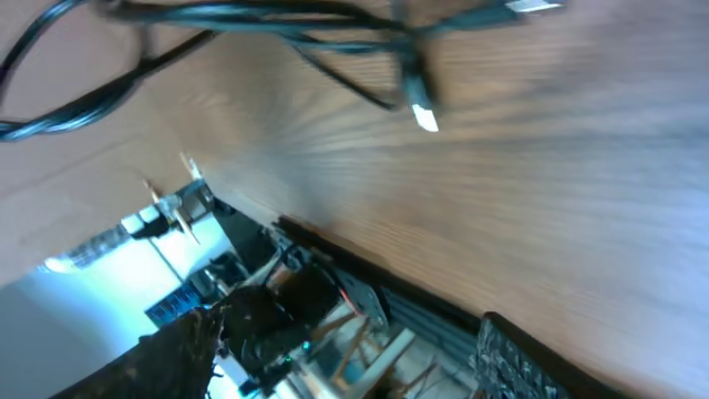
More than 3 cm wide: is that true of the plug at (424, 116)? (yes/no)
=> No.
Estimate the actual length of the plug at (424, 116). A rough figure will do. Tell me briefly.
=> Lengthwise, the plug at (424, 116) comes in at around 4 cm.
